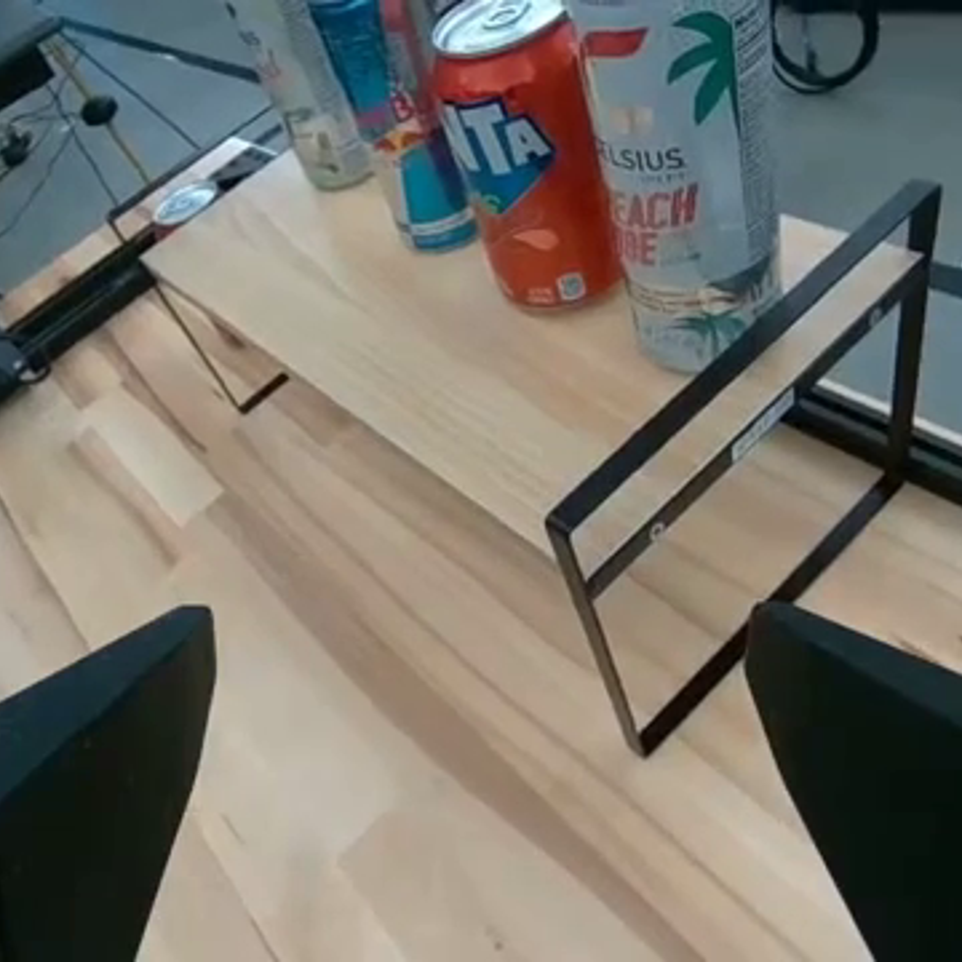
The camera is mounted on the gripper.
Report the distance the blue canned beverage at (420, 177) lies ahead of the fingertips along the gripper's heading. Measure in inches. 13.7 inches
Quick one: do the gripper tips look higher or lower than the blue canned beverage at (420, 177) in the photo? lower
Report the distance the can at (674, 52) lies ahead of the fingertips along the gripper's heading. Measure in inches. 6.9 inches
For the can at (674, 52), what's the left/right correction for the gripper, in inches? right: 2.5 inches
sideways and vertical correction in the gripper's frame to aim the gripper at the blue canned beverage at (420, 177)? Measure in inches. left: 0.2 inches, up: 1.9 inches
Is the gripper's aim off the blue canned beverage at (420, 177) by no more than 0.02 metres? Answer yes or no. no
